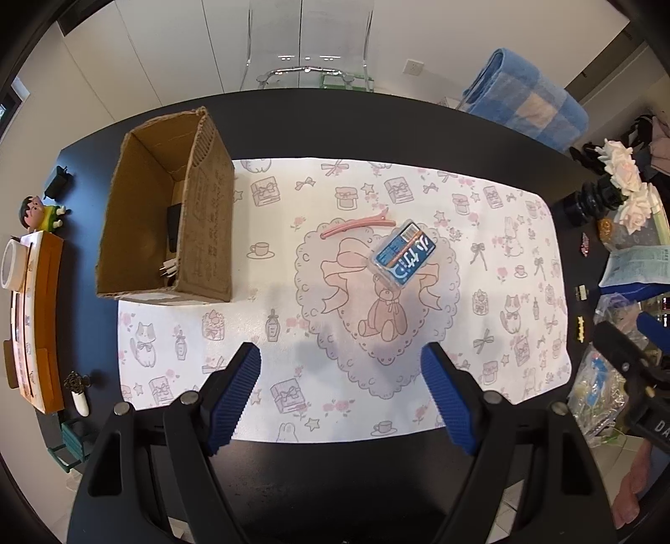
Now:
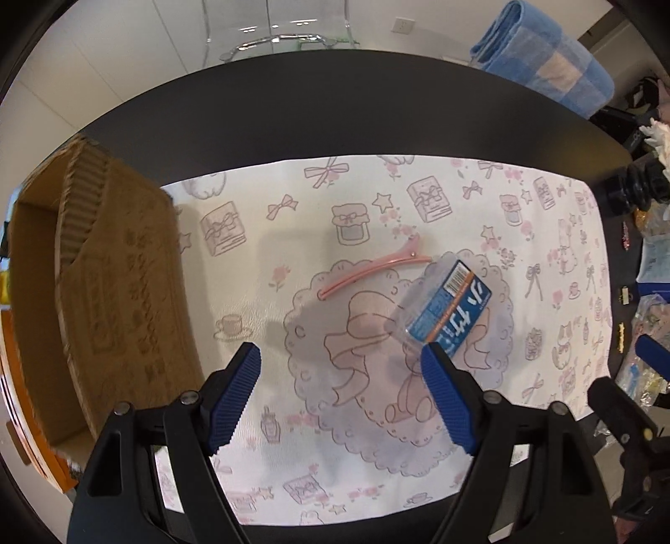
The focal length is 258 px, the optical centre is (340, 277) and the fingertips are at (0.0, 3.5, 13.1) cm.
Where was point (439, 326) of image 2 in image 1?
[396, 258]
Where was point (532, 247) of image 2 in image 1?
[477, 231]
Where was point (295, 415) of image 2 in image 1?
[292, 318]
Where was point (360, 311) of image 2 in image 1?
[346, 250]
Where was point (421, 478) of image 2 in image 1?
[386, 402]
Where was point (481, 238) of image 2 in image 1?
[434, 218]
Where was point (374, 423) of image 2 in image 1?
[350, 334]
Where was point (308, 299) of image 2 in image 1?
[314, 238]
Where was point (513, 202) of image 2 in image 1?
[462, 199]
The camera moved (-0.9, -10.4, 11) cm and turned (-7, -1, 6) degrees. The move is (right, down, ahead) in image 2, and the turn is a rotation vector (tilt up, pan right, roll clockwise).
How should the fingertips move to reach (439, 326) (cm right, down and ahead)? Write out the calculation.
In image 1: (396, 258)
Lens distortion: small
Without the rotation = (396, 258) rotated by (7, 1, -6) degrees = (398, 220)
Shift in y = 220 - 326 = -106 px
Pixels from centre = 220 - 277 = -57 px
Depth = (focal length · move down - pixels from centre · move ahead) / shift = (258 · (-10.4) - (-57) · 11) / (-106) = (-2683.2 - (-627)) / (-106) = -2056.2 / (-106) = 19.4 cm
Right of the camera ≈ 7.9 cm
Down from the camera ≈ 3.9 cm
Offset = (right, down, depth) - fingertips = (7.9, 3.9, 19.4) - (0.0, 3.5, 13.1) = (7.9, 0.4, 6.3) cm
Between the fingers? no
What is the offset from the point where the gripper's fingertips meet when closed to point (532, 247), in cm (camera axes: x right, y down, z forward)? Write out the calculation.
In image 1: (477, 231)
Lens distortion: too large to triangulate
Estimated depth ≈ 23.3 cm
Right of the camera ≈ 21.8 cm
Down from the camera ≈ -3.3 cm
Offset = (right, down, depth) - fingertips = (21.8, -3.3, 23.3) - (0.0, 3.5, 13.1) = (21.8, -6.8, 10.2) cm
Between the fingers? no
